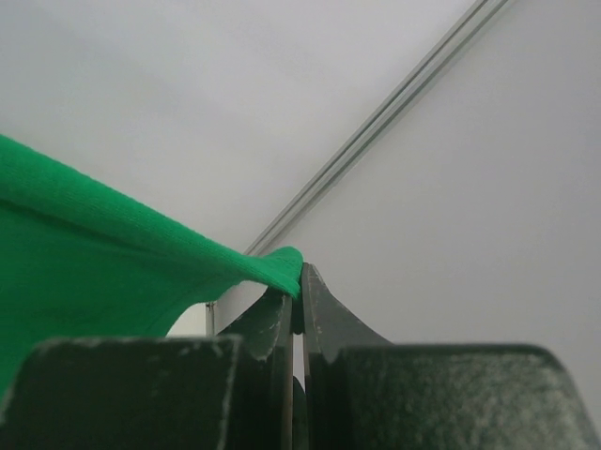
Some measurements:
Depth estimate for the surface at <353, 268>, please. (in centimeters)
~59.0 centimeters.

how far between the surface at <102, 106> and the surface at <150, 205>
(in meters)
~0.202 meters.

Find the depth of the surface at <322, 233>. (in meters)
~0.680 meters.

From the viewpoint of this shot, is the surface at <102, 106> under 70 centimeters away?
Yes.

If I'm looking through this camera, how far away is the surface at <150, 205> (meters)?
~0.683 meters.

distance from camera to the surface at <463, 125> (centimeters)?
~51.8 centimeters.

